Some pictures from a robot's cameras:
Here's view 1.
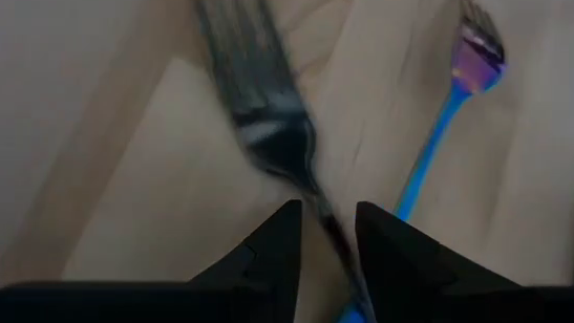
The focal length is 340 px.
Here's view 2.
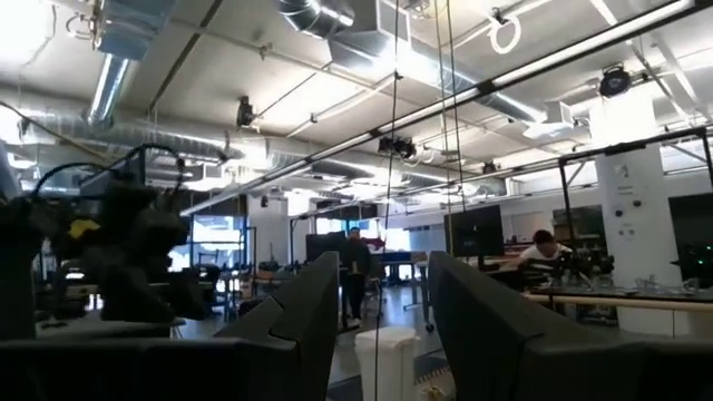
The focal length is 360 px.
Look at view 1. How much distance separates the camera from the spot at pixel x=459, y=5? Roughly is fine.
14 centimetres
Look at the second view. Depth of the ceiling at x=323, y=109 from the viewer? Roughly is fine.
452 centimetres
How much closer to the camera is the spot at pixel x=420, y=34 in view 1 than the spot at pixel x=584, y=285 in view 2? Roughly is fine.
242 centimetres
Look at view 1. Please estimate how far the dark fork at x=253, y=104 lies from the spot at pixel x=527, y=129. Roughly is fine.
13 centimetres
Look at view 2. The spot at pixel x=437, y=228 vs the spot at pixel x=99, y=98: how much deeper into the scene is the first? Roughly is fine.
214 centimetres
